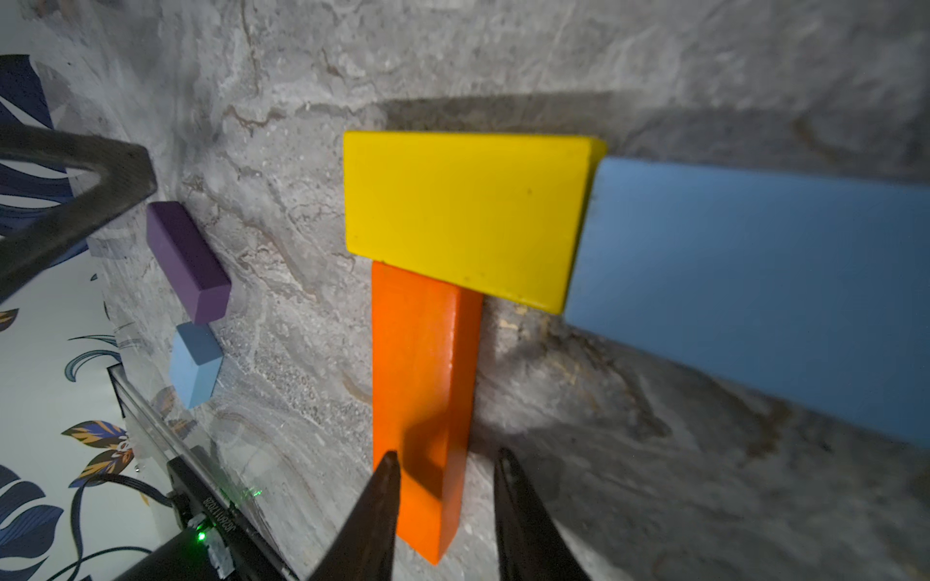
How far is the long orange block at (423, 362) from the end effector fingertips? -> approx. 3 cm
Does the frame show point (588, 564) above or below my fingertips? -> below
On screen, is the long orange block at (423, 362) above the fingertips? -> yes
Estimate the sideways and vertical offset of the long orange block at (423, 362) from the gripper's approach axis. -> left by 1 cm and up by 3 cm
